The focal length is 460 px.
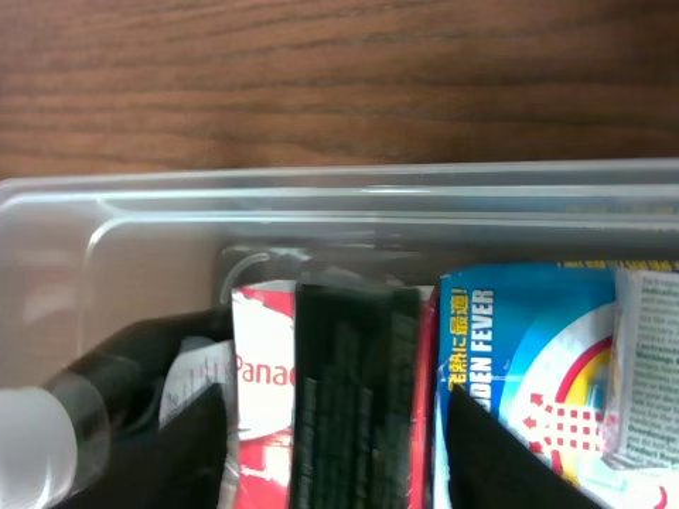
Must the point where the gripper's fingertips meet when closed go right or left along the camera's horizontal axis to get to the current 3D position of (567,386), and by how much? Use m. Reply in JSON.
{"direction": "right", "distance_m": 0.066}

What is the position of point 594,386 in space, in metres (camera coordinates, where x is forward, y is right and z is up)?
(0.129, 0.072, -0.037)

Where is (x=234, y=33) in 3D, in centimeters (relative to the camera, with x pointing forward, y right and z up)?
(20.9, -4.8, 10.2)

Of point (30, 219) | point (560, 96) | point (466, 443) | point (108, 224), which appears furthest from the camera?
point (560, 96)

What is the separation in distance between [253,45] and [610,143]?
0.15m

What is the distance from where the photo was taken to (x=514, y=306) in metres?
0.14

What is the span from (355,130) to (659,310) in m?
0.12

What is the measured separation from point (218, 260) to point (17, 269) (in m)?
0.09

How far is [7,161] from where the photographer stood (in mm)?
252

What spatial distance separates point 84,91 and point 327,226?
0.15m

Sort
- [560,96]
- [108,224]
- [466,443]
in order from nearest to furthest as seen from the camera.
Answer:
1. [466,443]
2. [108,224]
3. [560,96]

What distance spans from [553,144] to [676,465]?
4.23 inches

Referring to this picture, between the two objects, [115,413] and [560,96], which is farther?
[560,96]

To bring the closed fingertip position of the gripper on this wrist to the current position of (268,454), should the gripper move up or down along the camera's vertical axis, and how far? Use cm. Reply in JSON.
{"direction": "down", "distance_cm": 3.3}

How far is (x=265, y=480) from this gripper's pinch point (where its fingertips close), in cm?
7.7

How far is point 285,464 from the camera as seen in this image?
0.498 feet

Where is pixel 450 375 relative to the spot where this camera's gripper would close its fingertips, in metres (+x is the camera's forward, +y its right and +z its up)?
(0.046, 0.035, -0.003)

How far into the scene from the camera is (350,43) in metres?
0.19

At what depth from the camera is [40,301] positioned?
0.13m

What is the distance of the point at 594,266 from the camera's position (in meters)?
0.13

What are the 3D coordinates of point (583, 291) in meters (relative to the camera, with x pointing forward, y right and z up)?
(0.130, 0.069, -0.011)

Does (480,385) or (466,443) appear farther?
(480,385)

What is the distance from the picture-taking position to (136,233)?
0.16 metres

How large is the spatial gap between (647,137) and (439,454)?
127mm

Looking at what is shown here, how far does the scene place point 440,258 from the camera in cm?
17.6

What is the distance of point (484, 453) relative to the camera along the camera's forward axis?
6.9 centimetres

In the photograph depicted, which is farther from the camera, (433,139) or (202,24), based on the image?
(202,24)
